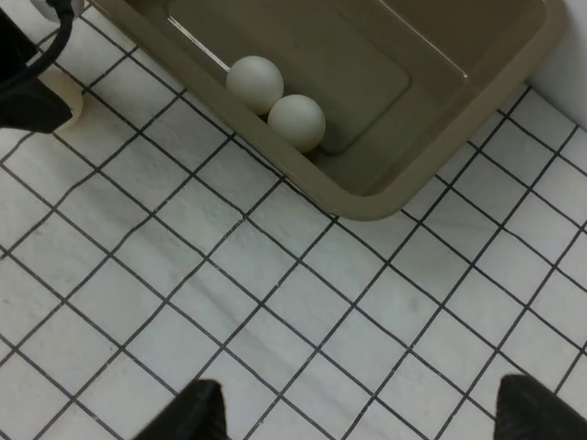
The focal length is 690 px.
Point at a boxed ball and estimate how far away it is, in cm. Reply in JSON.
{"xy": [254, 84], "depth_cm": 46.6}
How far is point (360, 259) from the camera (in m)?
0.476
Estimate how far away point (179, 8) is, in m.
0.515
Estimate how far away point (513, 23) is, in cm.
48.4
